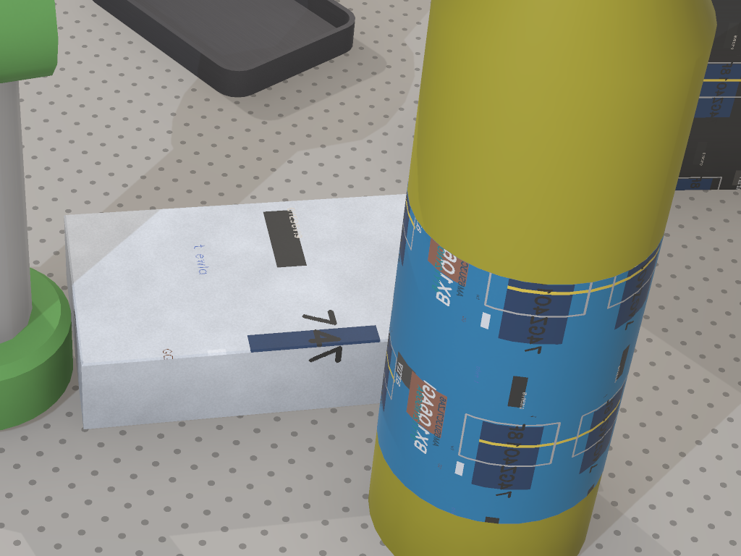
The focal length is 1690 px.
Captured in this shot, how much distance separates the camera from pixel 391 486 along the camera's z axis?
631mm

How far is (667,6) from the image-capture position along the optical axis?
49.0cm

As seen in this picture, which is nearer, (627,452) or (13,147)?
(13,147)

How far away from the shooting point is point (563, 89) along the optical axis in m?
0.489

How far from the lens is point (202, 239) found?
28.48 inches

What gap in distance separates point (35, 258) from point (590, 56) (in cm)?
35.4

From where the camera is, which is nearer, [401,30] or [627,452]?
[627,452]

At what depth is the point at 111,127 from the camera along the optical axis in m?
0.841

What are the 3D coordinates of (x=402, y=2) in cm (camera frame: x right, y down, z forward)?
(1.8, -15.6, 95.4)

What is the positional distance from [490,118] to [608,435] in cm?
15.8

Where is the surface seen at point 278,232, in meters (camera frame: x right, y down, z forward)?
(-0.040, -0.020, 0.731)

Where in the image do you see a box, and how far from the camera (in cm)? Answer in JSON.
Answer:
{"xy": [231, 308], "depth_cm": 69.2}

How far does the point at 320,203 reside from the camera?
2.458 feet

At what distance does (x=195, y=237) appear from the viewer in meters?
0.724

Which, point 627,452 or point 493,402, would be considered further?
point 627,452

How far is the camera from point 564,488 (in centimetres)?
60.8

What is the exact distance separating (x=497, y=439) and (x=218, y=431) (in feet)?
0.491

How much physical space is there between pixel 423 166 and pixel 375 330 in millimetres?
158
